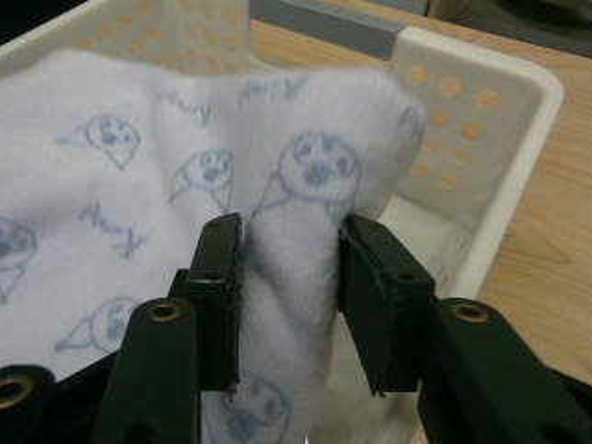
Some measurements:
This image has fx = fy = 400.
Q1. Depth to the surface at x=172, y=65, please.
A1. roughly 24.8 centimeters

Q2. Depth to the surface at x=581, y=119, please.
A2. roughly 26.9 centimeters

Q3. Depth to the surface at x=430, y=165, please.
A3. roughly 20.0 centimeters

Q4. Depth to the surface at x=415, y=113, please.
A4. roughly 10.7 centimeters

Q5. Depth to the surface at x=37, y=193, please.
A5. roughly 11.8 centimeters

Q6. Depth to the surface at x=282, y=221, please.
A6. roughly 9.7 centimeters

